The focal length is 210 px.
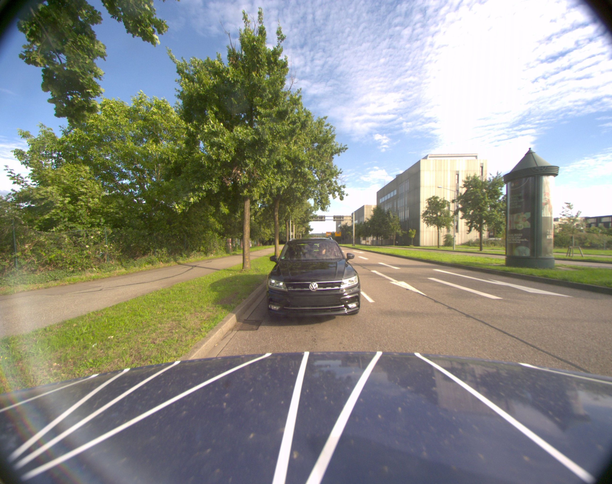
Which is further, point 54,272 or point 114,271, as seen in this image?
point 114,271

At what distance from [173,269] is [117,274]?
2502mm

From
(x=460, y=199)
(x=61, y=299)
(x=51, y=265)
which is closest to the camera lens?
(x=61, y=299)

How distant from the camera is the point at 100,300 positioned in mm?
5724

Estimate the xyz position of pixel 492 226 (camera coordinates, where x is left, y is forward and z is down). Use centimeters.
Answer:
(-2236, 2597, -210)

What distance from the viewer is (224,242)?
823 inches

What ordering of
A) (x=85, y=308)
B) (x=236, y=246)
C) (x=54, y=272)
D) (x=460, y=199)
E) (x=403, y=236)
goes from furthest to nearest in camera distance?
(x=403, y=236) > (x=460, y=199) > (x=236, y=246) > (x=54, y=272) > (x=85, y=308)

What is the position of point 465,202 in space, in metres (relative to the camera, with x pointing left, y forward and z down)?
(-21.78, 29.62, -5.79)

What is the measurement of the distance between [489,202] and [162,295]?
3458cm

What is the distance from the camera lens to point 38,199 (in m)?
7.95

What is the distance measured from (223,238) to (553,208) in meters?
24.9

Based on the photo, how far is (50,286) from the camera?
21.7ft

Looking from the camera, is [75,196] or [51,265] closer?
[51,265]

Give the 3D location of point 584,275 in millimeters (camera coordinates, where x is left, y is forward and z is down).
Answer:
(-9818, 7594, 1109)

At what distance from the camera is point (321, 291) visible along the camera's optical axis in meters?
3.66

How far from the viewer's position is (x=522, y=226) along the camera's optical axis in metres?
9.46

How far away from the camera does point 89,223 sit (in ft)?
32.1

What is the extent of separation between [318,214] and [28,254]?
4060 centimetres

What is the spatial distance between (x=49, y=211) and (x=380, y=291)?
13.4 meters

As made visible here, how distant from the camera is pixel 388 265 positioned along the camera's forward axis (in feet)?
43.9

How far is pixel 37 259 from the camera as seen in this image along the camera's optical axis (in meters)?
6.75

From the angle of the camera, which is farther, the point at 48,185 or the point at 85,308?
the point at 48,185

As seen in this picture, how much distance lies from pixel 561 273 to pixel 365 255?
13682 millimetres
